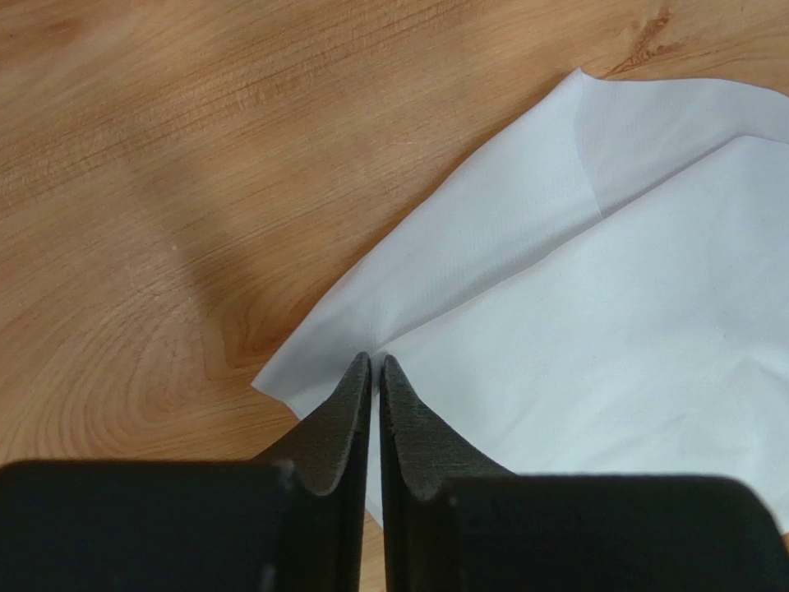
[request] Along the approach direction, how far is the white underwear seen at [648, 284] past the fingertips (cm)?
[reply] 3.1 cm.
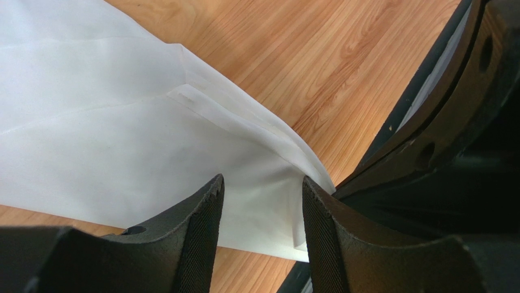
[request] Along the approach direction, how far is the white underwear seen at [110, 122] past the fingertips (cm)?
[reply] 0.8 cm.
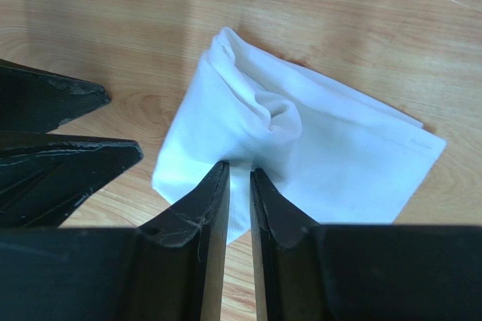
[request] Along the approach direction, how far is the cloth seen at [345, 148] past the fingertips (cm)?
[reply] 0.8 cm.
